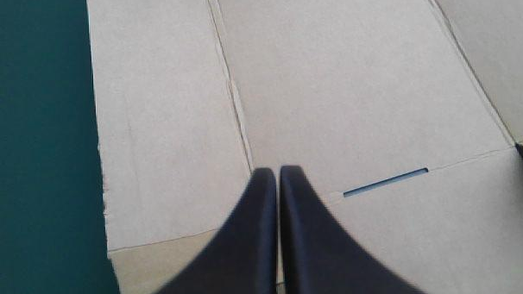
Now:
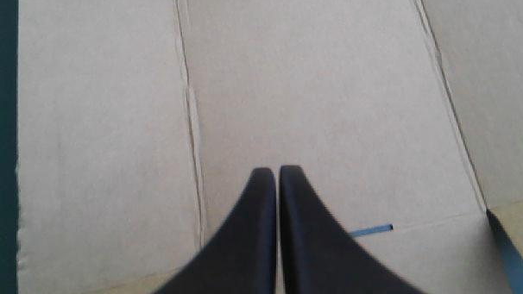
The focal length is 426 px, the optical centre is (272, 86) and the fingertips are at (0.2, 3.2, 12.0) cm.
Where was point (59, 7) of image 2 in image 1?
[120, 27]
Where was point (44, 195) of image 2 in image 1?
[121, 166]
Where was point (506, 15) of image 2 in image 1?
out of view
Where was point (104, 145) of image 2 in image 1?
[166, 127]
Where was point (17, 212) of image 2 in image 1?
[102, 179]
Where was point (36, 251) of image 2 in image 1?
[119, 208]
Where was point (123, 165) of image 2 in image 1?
[183, 142]
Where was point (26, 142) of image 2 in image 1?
[104, 127]
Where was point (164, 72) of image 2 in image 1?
[208, 70]
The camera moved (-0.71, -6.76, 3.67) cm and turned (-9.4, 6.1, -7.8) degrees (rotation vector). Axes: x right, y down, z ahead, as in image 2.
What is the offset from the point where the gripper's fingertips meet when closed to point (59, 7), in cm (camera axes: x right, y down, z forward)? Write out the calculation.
Same point in image 1: (120, 27)
Lens distortion: small
Without the rotation = (120, 27) rotated by (9.4, -6.1, 7.8) degrees = (74, -76)
Disparity in y = -76 - 7 = -83 px
Pixels from centre = -76 - 86 = -162 px
Depth = (focal length * move down - pixels from centre * move ahead) / disparity = (426 * (-6.76) - (-162) * 3.67) / (-83) = (-2879.76 - (-594.54)) / (-83) = -2285.22 / (-83) = 27.5 cm
Right of the camera ~ -13.6 cm
Down from the camera ~ -5.1 cm
Offset = (right, down, depth) - fingertips = (-13.6, -5.1, 27.5) - (0.2, 3.2, 12.0) = (-13.8, -8.3, 15.5) cm
Between the fingers? no
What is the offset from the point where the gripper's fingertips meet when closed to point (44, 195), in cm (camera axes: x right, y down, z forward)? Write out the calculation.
Same point in image 1: (121, 166)
Lens distortion: small
Without the rotation = (121, 166) rotated by (9.4, -6.1, 7.8) degrees = (65, 72)
Disparity in y = 72 - 195 = -123 px
Pixels from centre = 72 - 86 = -14 px
Depth = (focal length * move down - pixels from centre * move ahead) / disparity = (426 * (-6.76) - (-14) * 3.67) / (-123) = (-2879.76 - (-51.38)) / (-123) = -2828.38 / (-123) = 23.0 cm
Right of the camera = (x - centre x) * depth / focal length = (44 - 272) * 23.0 / 426 = -12.3 cm
Down from the camera = (y - centre y) * depth / focal length = (195 - 86) * 23.0 / 426 = 5.9 cm
Offset = (right, down, depth) - fingertips = (-12.3, 5.9, 23.0) - (0.2, 3.2, 12.0) = (-12.5, 2.7, 11.0) cm
Between the fingers? no
